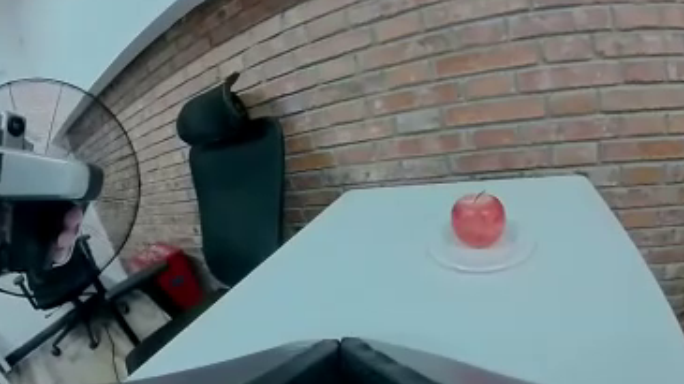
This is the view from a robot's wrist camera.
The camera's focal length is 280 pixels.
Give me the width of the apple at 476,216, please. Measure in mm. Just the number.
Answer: 74
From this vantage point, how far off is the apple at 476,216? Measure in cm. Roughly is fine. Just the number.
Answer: 38
